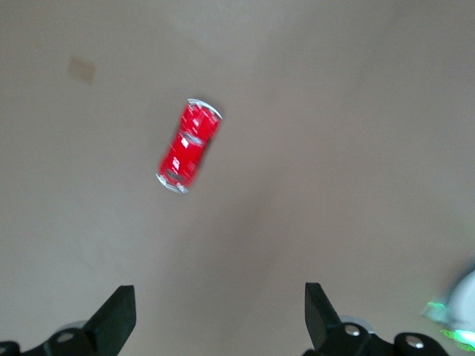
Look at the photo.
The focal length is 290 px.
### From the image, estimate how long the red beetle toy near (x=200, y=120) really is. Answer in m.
0.123 m

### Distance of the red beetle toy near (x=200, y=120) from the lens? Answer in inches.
14.1 in

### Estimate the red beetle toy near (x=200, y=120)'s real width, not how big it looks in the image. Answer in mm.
43 mm

